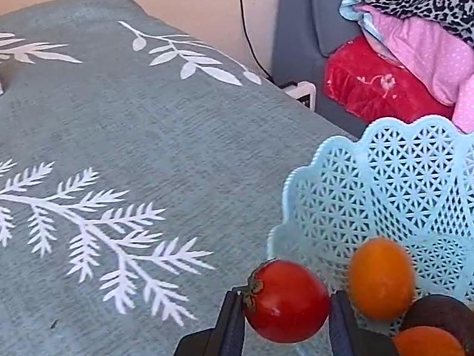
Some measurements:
the red fruit grasp width: 1.1 in.
the light blue lattice basket or the teal leaf-print cloth nearer camera: The light blue lattice basket.
distance camera to the red fruit: 4.4 in.
the red fruit located at (291, 311) distance from the teal leaf-print cloth located at (72, 117): 11.1 in.
